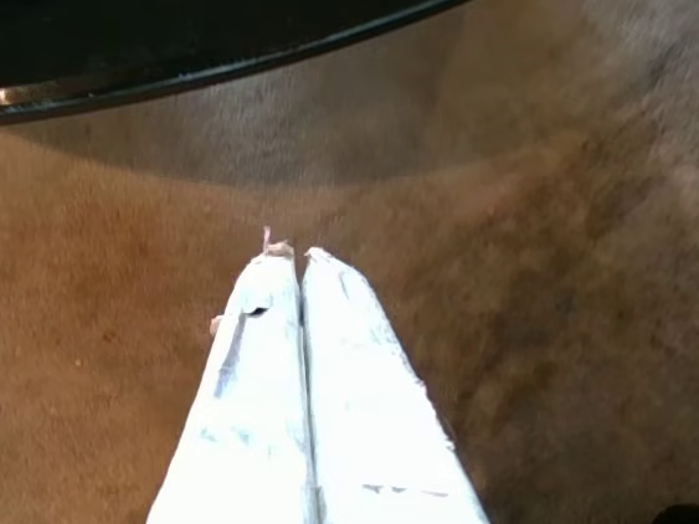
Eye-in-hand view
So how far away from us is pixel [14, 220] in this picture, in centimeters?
Estimated at 62.6 cm.

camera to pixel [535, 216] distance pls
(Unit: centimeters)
68.5 cm or so.

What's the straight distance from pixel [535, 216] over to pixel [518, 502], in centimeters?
Best guess: 22.9 cm.

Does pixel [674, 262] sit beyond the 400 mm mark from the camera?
Yes

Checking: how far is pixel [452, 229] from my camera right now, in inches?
Maybe 26.6 in.

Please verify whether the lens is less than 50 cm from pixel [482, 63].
No

